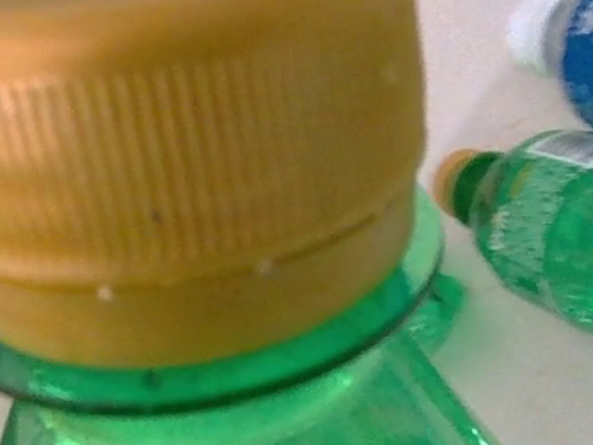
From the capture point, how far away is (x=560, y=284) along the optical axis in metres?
0.209

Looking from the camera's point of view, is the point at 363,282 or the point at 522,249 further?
the point at 522,249

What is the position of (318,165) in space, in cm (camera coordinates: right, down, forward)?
(0.2, -0.4, 5.4)

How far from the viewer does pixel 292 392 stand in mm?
59

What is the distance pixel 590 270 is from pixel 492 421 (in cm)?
10.2

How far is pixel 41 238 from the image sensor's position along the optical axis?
51 mm

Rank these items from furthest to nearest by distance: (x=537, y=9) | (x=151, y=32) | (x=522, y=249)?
1. (x=537, y=9)
2. (x=522, y=249)
3. (x=151, y=32)

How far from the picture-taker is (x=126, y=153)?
4.9 centimetres

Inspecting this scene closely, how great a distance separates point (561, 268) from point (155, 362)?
17.6cm

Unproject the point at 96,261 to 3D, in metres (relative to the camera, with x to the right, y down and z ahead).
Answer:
(-0.015, 0.003, 0.051)

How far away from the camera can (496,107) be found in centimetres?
32.0

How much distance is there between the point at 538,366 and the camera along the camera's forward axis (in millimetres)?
269

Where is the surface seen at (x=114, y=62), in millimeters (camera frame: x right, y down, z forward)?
(-12, -11, 47)

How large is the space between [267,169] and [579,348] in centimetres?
23.8

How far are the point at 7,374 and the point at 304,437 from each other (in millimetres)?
26

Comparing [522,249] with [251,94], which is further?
[522,249]

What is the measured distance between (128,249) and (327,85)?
0.75 inches

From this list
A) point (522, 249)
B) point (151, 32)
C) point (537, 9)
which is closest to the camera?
point (151, 32)

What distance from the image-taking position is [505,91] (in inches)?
12.54

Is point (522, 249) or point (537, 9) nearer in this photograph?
point (522, 249)

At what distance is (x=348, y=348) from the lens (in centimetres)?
5.9

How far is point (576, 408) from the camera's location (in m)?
0.253
